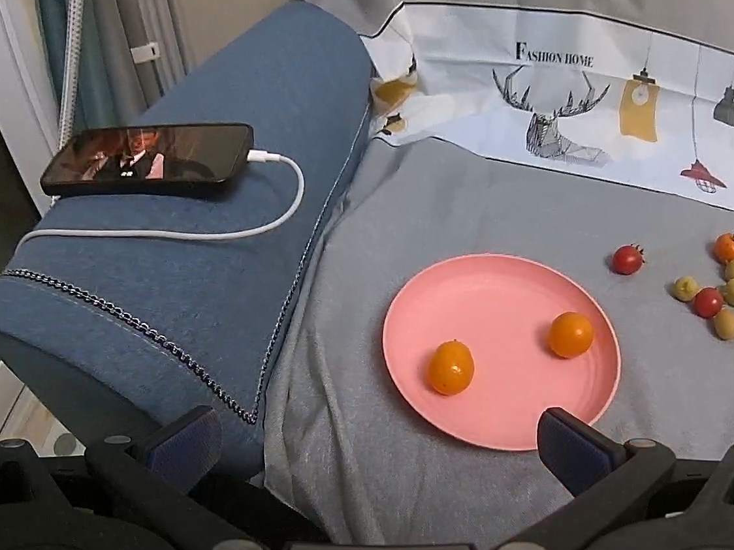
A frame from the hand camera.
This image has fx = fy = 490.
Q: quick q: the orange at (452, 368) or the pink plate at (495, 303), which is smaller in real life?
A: orange
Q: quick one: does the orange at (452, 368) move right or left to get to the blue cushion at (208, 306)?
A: left
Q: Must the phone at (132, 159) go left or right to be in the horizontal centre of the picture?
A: right
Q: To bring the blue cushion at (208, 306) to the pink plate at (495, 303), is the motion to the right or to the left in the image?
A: right
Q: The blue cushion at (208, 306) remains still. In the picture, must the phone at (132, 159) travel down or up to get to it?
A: down
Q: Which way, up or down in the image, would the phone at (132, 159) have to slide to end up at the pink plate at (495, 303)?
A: down
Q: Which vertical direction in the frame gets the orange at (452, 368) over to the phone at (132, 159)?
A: up
